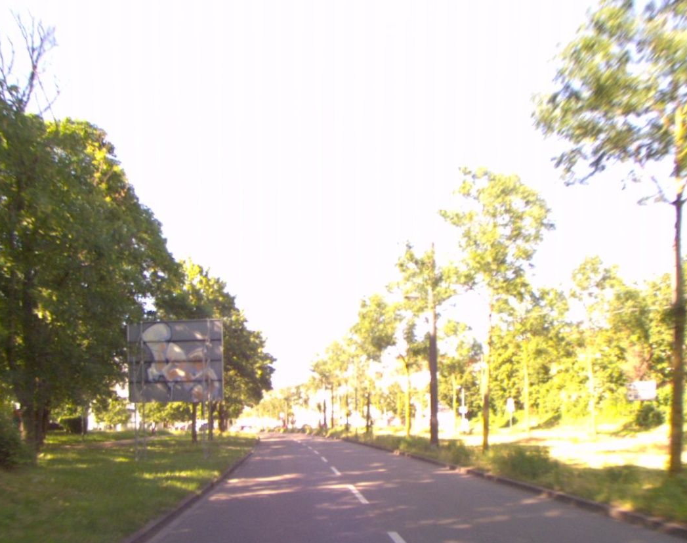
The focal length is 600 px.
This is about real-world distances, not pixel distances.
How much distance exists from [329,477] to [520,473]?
568cm

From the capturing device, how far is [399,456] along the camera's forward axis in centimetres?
2417

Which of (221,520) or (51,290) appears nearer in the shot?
(221,520)

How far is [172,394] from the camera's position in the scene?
2100 cm

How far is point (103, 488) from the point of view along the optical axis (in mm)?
11066

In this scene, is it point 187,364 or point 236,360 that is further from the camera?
point 236,360

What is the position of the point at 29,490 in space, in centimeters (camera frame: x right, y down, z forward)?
(-515, 349, 891)

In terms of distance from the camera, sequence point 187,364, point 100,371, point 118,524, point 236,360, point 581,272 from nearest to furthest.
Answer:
point 118,524 < point 100,371 < point 187,364 < point 581,272 < point 236,360

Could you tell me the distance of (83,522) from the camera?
7358mm

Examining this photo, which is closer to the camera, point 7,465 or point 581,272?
point 7,465

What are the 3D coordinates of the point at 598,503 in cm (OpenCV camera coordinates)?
(404, 364, 914)

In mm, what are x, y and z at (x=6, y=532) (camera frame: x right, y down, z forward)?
(-3823, 2871, 6024)

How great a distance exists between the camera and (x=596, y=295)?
2943 cm

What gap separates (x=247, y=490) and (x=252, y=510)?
10.5 ft

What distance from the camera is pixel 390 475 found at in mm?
16242

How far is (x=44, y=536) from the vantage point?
6291mm

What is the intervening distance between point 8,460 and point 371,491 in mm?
7471

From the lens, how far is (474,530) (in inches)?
320

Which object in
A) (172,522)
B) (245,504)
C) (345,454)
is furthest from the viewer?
(345,454)

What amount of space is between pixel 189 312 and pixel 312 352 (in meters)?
30.9

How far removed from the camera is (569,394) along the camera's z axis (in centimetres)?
5740

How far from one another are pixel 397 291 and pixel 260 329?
29.8m

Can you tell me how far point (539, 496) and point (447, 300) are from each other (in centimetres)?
825
